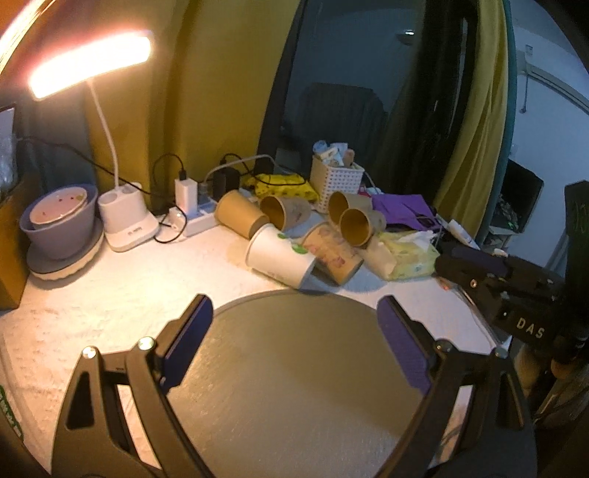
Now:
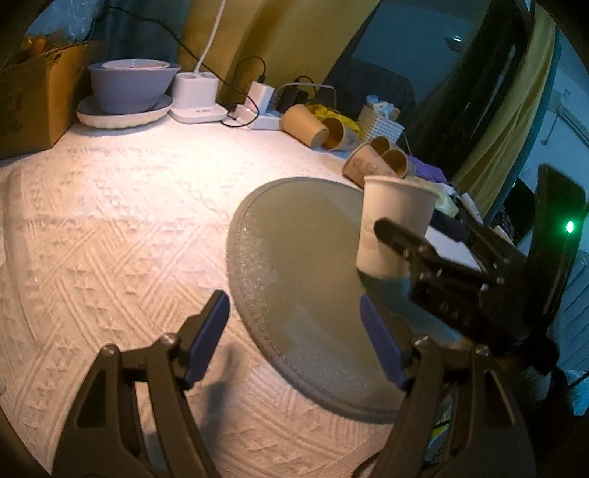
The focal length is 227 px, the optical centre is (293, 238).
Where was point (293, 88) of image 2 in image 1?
[221, 172]
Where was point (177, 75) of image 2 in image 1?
[100, 201]
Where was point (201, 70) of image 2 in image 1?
[120, 184]
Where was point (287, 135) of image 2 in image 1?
[225, 229]
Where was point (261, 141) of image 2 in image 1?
[193, 255]
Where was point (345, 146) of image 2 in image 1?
[293, 223]
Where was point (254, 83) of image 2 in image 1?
[176, 181]
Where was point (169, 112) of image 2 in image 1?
[105, 240]
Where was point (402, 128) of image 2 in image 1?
[361, 170]
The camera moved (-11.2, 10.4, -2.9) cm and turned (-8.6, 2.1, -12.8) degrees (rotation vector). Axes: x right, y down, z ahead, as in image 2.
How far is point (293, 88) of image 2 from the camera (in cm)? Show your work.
Match in image 1: (221, 172)
Lens distortion: too large to triangulate
Depth: about 39.5 cm
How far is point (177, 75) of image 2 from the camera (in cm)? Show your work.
Match in image 1: (100, 201)
Lens distortion: too large to triangulate
Depth: about 27.4 cm
